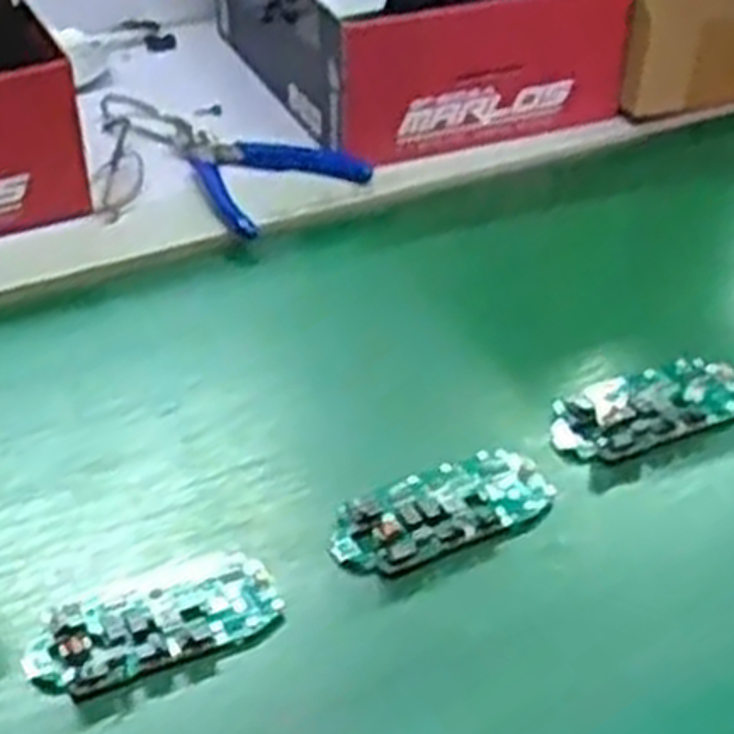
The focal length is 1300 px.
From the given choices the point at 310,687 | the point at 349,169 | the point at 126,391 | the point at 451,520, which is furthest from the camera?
the point at 349,169

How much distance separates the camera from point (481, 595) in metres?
0.526

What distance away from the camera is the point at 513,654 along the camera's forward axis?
0.503 m

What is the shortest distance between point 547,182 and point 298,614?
1.236 feet

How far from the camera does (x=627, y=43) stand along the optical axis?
80.0cm

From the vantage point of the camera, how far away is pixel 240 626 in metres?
0.499

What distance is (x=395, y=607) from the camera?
517mm

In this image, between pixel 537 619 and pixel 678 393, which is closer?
pixel 537 619

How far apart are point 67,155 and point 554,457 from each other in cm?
31.5

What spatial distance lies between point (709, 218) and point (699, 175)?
38 mm

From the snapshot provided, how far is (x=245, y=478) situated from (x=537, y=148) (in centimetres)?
33.1

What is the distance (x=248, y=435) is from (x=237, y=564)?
88 millimetres

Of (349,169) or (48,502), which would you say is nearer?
(48,502)

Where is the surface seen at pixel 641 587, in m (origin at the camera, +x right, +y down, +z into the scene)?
(0.115, 0.093, 0.546)

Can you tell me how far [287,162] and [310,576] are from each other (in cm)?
31.2

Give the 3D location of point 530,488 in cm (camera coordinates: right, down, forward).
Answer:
(7.1, 5.3, 56.7)

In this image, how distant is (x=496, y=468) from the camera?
22.54 inches

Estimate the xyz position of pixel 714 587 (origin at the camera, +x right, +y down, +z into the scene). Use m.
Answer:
(0.147, 0.094, 0.552)

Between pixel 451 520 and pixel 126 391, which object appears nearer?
pixel 451 520

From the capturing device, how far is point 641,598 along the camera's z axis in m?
0.540

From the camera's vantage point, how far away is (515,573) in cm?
53.6

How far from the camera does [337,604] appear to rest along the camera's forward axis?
1.695ft

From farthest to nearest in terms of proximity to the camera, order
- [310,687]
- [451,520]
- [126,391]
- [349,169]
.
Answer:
1. [349,169]
2. [126,391]
3. [451,520]
4. [310,687]
